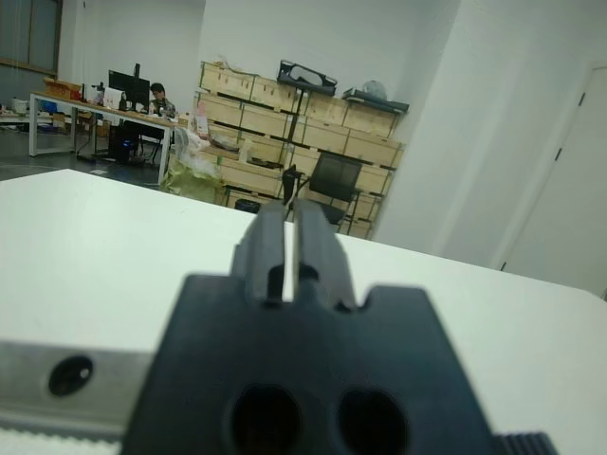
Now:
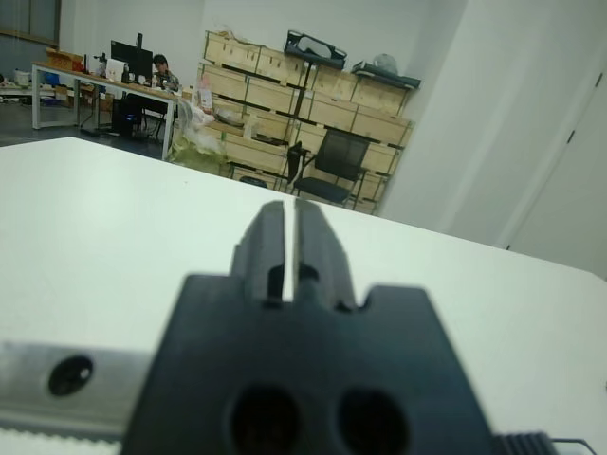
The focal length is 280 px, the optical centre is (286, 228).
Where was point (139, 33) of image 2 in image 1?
[137, 63]
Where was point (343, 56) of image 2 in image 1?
[334, 83]
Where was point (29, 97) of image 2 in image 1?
[27, 124]
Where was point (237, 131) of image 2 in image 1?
[233, 155]
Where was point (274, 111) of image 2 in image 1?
[268, 136]
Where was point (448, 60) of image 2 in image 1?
[434, 85]
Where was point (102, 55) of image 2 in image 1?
[100, 84]
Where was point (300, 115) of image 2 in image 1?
[293, 139]
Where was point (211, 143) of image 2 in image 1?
[206, 168]
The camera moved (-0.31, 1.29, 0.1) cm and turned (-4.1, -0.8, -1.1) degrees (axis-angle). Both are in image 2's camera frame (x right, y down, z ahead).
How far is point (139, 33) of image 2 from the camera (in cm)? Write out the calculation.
In image 1: (137, 63)
Lens distortion: small
Corrected for the turn = (137, 63) rotated by (4.1, 0.8, 1.1) degrees = (139, 33)
Parallax in x = 139 - 139 = 0 px, too small to triangulate
Depth by eye ≈ 306.8 cm
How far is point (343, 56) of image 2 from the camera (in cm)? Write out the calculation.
In image 1: (334, 83)
Lens distortion: small
Corrected for the turn = (334, 83) rotated by (4.1, 0.8, 1.1) degrees = (343, 57)
Parallax in y = 57 - 56 = 1 px, too small to triangulate
Depth by eye ≈ 247.9 cm
